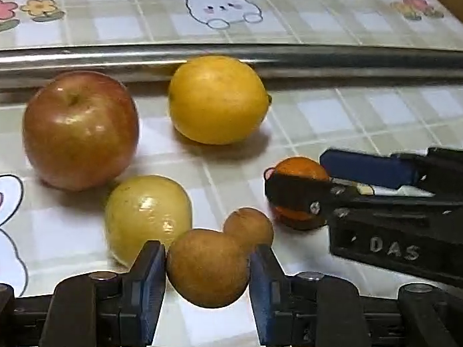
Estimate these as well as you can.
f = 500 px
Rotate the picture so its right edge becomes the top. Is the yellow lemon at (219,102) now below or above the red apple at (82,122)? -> above
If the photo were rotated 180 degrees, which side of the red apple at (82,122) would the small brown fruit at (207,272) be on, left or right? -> left
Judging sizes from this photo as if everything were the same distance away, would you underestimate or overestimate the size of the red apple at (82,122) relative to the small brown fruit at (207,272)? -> underestimate
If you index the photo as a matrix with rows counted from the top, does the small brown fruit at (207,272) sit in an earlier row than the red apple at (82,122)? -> no
